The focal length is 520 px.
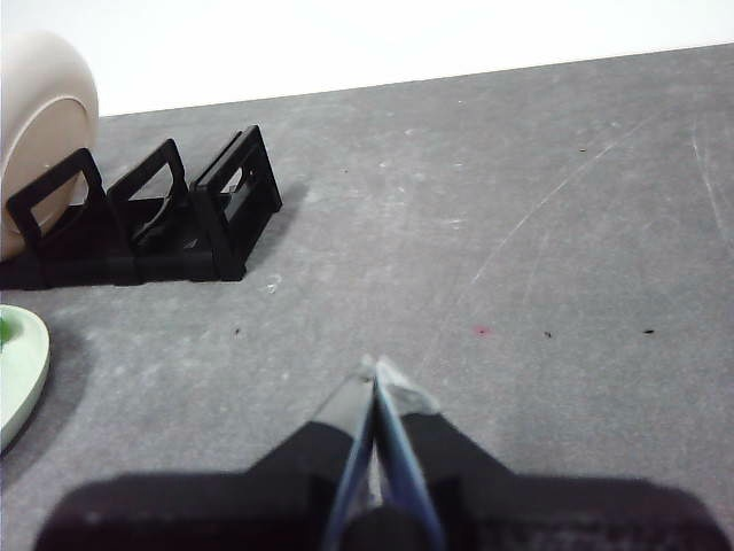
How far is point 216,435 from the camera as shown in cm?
27.2

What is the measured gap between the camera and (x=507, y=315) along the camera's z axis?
0.313m

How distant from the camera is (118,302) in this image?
1.281 ft

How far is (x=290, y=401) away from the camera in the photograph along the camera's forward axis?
0.283 metres

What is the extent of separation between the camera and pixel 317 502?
6.1cm

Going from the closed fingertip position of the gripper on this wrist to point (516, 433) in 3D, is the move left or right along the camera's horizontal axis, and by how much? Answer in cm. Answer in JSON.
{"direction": "right", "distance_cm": 6.7}

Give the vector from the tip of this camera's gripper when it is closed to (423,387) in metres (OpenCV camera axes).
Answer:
(0.026, 0.035, 0.143)

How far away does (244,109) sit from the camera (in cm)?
74.9

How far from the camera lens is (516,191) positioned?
1.419 ft

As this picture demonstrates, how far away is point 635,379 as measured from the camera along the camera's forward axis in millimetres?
259

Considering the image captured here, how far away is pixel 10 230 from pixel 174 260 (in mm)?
131

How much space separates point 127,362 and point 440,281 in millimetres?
210

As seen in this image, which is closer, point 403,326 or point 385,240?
point 403,326

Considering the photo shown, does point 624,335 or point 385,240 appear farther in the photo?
point 385,240

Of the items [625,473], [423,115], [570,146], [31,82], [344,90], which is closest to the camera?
[625,473]

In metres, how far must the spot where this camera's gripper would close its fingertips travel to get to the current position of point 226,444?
0.165

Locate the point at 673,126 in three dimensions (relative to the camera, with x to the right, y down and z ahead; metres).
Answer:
(0.276, -0.136, 0.482)

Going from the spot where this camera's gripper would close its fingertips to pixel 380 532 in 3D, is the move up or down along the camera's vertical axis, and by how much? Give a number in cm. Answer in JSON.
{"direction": "down", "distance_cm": 2.5}

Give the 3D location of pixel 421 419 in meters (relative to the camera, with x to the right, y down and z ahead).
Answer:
(0.009, 0.028, 0.098)

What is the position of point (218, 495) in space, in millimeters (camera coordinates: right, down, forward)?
(-16, 23, 54)

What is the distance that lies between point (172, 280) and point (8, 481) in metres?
0.174

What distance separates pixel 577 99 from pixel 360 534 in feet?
1.904

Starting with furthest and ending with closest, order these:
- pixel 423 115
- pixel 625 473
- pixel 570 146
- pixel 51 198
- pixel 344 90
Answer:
pixel 344 90, pixel 423 115, pixel 570 146, pixel 51 198, pixel 625 473

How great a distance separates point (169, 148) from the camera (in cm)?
44.1

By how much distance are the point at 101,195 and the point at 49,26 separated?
0.449 metres

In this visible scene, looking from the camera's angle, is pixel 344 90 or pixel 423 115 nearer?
pixel 423 115

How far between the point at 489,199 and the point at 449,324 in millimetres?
155
